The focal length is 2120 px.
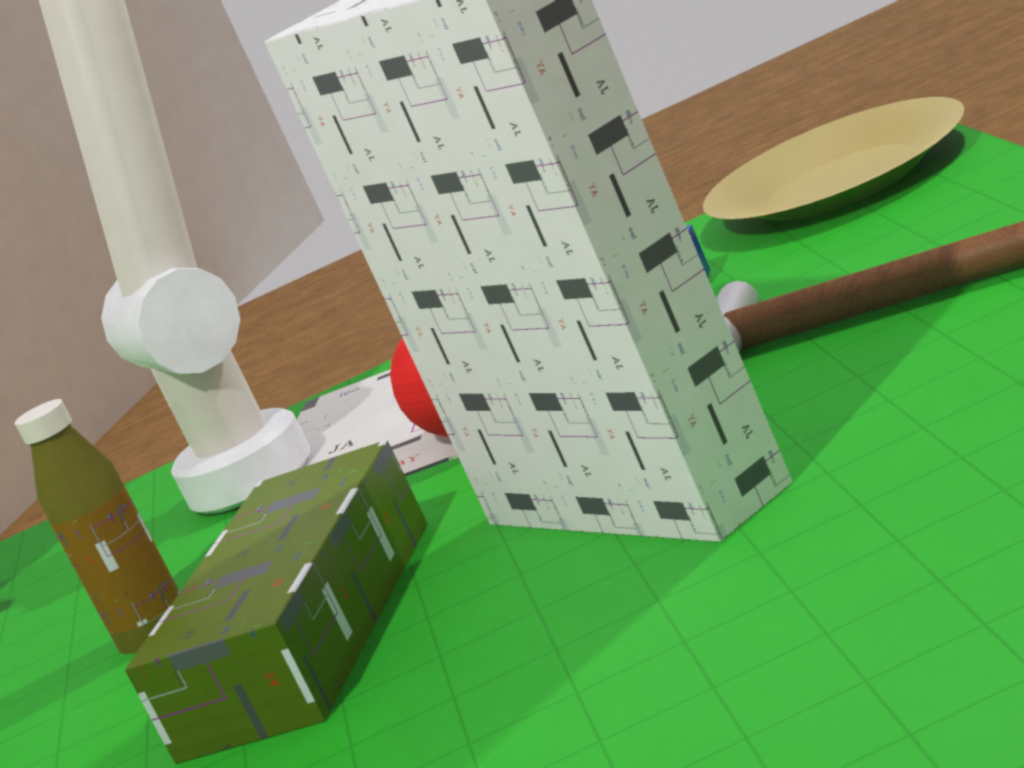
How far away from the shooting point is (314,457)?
146.0 centimetres

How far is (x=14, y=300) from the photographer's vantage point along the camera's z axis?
507.2 cm

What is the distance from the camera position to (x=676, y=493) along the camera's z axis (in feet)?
3.472

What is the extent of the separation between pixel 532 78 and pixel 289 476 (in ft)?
1.165

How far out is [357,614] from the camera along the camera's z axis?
1.124 meters

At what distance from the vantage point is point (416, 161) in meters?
1.075

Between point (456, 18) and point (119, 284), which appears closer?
point (456, 18)

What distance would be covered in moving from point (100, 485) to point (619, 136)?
40.3cm

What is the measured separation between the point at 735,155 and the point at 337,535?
163.25 inches

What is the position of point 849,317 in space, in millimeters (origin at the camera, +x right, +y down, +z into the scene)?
(203, -40, 1272)

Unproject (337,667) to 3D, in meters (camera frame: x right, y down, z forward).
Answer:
(-0.089, 0.145, 1.083)

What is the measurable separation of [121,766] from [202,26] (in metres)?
5.311

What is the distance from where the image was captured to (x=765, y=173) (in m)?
1.609

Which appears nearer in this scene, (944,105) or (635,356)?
(635,356)

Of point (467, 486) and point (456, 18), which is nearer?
point (456, 18)

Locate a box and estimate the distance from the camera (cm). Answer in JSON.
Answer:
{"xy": [280, 605], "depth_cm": 105.4}

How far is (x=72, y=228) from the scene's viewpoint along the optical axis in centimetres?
536.4

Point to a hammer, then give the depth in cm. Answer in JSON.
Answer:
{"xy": [868, 287], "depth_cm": 125.3}

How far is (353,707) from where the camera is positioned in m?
1.055
